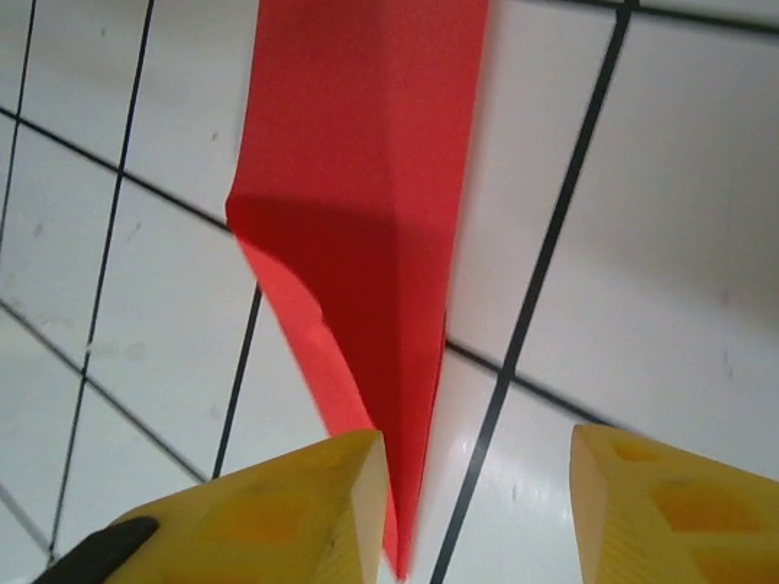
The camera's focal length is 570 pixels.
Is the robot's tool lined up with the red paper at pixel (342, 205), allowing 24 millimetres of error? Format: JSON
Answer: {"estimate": false}
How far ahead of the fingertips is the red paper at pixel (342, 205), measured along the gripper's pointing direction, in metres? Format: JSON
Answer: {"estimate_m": 0.103}
